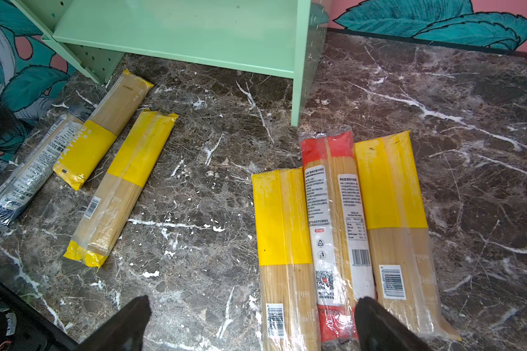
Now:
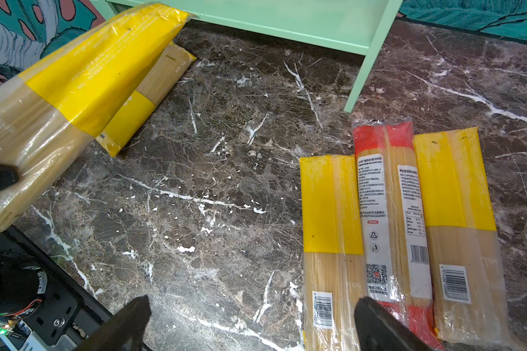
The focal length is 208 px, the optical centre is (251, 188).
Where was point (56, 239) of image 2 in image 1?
[25, 278]
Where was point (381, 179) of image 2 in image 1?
[324, 188]
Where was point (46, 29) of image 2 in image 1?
[3, 70]
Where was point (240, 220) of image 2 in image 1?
[201, 240]
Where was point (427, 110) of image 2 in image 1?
[368, 117]
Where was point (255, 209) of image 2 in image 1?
[215, 228]
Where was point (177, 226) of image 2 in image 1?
[141, 252]
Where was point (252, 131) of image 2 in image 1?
[209, 151]
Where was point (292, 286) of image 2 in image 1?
[252, 299]
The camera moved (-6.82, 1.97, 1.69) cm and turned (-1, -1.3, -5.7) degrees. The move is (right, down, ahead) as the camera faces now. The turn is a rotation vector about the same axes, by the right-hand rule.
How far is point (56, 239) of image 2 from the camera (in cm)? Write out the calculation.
In image 1: (25, 278)
Lens distortion: small, but non-square pixels can throw off triangulation
Estimated depth ≈ 39.0 cm
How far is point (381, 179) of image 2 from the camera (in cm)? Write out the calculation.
In image 1: (324, 188)
Lens distortion: small
Without the rotation = (324, 188) rotated by (1, 1.3, 5.7) degrees = (329, 192)
Parallax in x = 329 - 381 = -52 px
Pixels from centre = 329 - 251 = 78 px
Depth = (focal length * move right - pixels from centre * move ahead) / parallax = (208 * (-6.82) - 78 * 1.69) / (-52) = (-1418.56 - 131.82) / (-52) = -1550.38 / (-52) = 29.8 cm
